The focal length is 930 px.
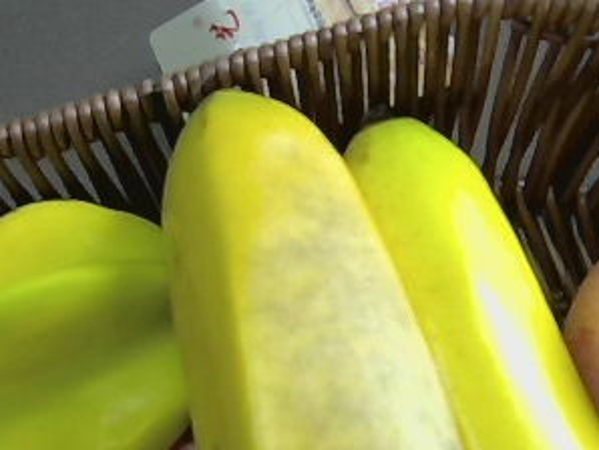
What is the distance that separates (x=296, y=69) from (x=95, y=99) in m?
0.044

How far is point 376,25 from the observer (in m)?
0.201

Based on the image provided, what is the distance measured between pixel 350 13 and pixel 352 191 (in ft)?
0.289

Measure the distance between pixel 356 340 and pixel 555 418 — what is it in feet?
0.131

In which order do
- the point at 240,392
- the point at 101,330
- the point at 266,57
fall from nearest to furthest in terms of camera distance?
the point at 240,392, the point at 101,330, the point at 266,57

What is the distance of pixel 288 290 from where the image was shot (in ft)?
0.474

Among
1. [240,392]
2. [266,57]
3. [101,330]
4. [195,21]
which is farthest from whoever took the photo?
[195,21]

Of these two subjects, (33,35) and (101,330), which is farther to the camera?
(33,35)

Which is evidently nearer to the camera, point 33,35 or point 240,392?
point 240,392

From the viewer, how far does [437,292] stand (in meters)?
0.167

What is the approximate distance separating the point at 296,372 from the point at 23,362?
0.061 m

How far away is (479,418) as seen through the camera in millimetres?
152

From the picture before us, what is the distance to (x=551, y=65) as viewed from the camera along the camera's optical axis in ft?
0.697

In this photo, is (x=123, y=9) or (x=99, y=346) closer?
(x=99, y=346)

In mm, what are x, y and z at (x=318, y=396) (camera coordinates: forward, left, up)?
(136, -3, -25)

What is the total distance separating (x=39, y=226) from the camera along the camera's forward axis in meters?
0.189

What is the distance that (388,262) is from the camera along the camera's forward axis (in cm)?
16.0

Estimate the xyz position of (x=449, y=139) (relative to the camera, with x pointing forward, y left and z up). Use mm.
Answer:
(225, -35, 20)

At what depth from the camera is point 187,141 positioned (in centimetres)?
18.0

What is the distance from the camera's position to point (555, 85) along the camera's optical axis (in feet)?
0.707

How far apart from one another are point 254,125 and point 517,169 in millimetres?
84

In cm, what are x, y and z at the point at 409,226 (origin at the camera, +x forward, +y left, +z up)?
(17.7, -2.0, 0.0)

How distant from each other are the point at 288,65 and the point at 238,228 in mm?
60
